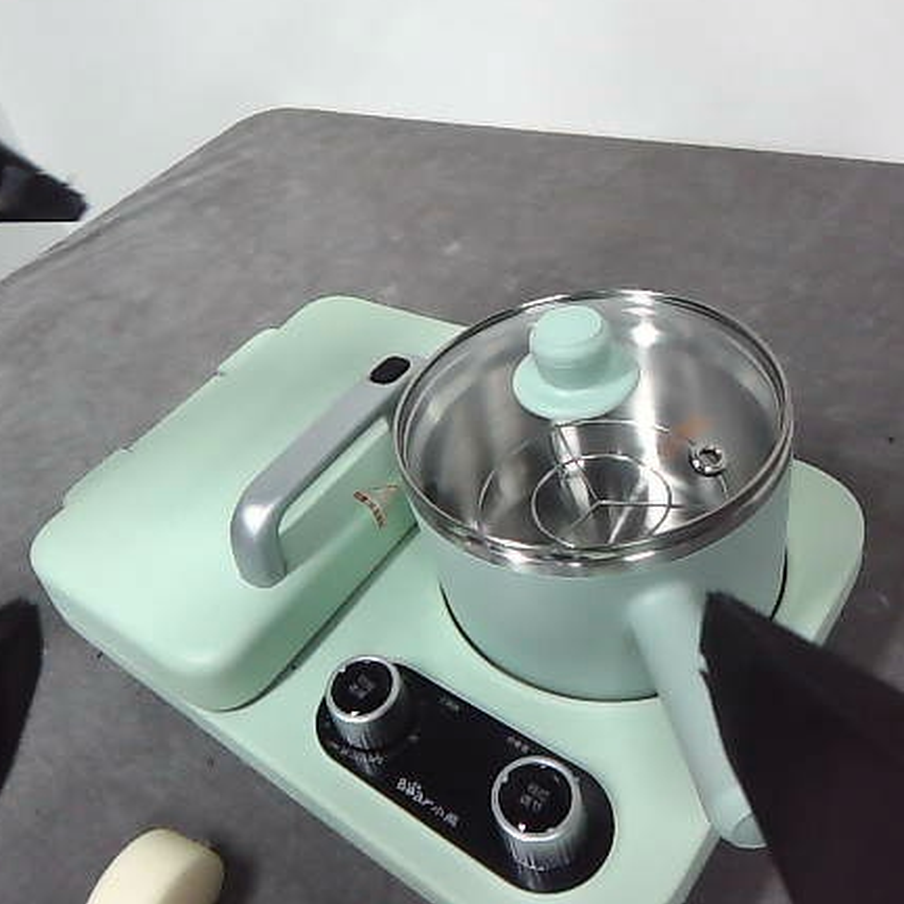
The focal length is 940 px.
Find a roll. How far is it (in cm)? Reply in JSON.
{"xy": [160, 871], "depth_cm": 39.3}
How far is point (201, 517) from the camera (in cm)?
47.5
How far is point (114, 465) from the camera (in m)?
0.53
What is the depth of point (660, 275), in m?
0.68
